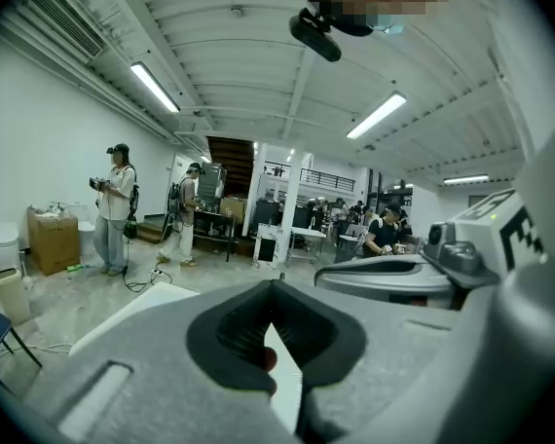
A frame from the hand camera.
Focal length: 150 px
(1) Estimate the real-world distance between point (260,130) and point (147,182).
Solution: Approx. 3.08 m.
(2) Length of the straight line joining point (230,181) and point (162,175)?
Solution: Approx. 2.08 m.
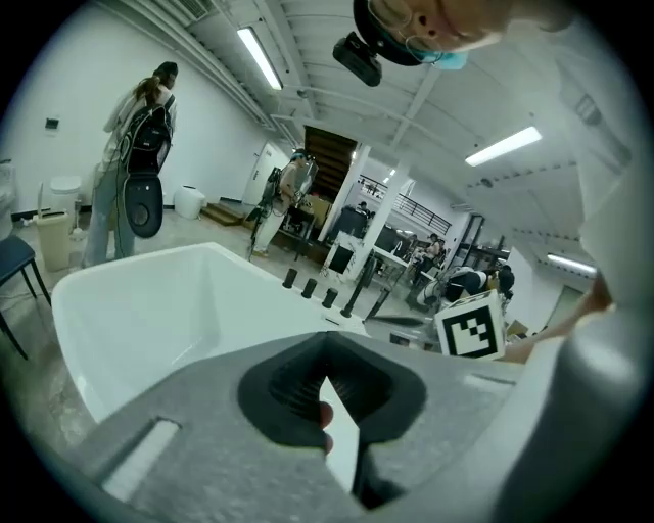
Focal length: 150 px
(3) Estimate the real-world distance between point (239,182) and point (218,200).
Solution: Approx. 0.81 m.
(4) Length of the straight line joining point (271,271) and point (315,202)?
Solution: Approx. 1.65 m.
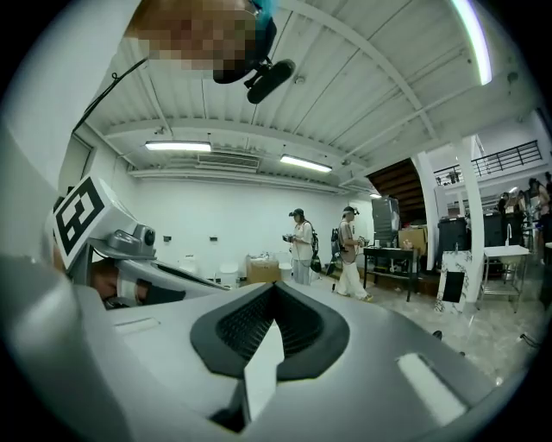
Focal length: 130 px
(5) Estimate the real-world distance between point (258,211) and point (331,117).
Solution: Approx. 2.58 m.
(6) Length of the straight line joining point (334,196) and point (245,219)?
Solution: Approx. 3.08 m.
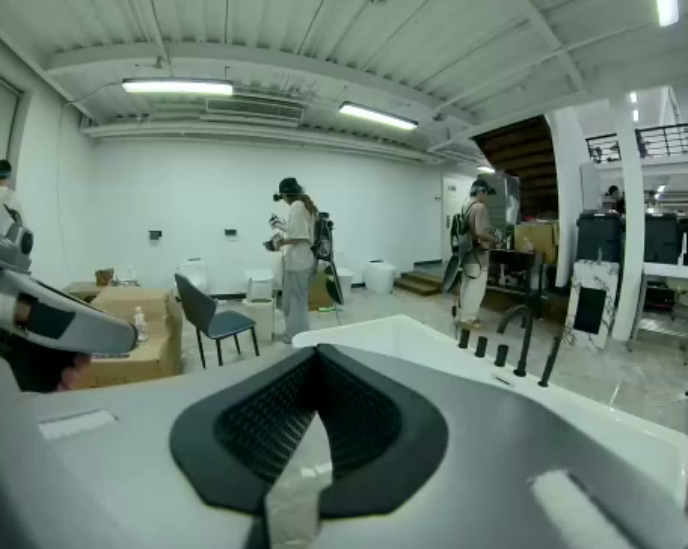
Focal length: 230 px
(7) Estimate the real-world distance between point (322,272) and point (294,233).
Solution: Approx. 1.35 m.
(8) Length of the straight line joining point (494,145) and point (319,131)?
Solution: Approx. 3.00 m.
